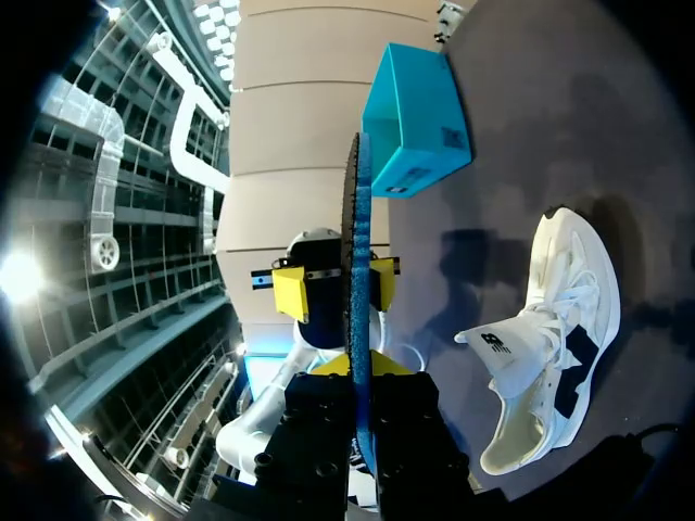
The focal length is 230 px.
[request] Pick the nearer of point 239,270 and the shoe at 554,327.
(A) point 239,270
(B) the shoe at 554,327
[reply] B
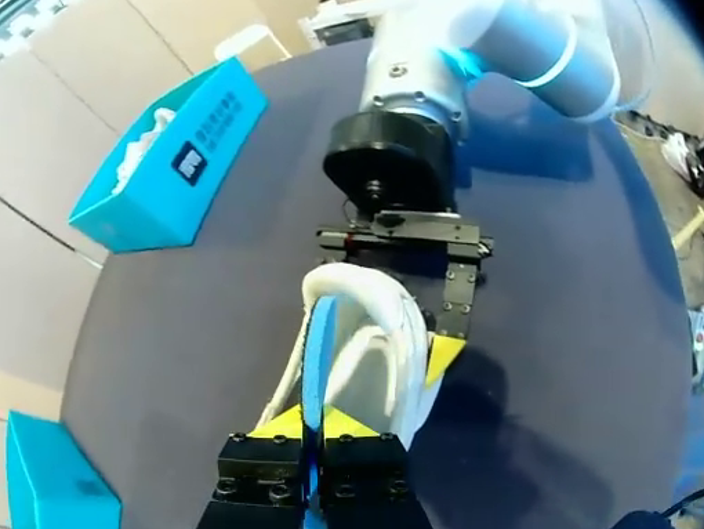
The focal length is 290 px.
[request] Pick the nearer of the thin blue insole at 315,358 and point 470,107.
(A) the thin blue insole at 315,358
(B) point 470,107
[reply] A
